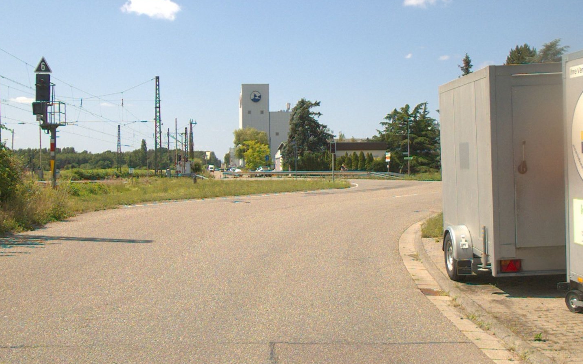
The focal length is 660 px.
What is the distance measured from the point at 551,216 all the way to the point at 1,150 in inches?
492

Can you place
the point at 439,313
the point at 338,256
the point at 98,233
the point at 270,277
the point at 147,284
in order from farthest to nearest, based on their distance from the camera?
the point at 98,233
the point at 338,256
the point at 270,277
the point at 147,284
the point at 439,313

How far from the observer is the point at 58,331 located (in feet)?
19.4

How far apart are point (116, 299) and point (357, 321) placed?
9.05 feet

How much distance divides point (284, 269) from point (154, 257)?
2.37m

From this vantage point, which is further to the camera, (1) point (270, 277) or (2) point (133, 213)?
(2) point (133, 213)

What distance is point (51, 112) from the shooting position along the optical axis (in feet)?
103

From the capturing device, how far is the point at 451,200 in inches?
394

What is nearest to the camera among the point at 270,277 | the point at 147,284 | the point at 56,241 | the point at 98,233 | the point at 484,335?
the point at 484,335

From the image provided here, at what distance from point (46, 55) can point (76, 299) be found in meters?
26.5

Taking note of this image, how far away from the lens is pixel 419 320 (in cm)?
668

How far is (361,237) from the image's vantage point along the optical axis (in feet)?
45.1

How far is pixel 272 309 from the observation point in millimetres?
6998

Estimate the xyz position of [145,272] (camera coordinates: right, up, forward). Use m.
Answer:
(-2.08, -1.22, 9.34)

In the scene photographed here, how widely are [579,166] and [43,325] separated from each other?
503cm

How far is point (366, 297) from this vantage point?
7.84m

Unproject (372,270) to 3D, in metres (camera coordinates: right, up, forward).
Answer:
(1.19, -1.25, 9.77)

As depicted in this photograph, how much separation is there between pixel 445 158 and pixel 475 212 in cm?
175

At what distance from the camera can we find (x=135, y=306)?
703cm

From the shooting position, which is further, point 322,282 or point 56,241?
point 56,241

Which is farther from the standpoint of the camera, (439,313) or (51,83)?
(51,83)

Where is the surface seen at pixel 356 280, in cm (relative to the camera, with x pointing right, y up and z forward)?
(86, -126, 884)

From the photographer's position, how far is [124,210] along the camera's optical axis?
65.4ft
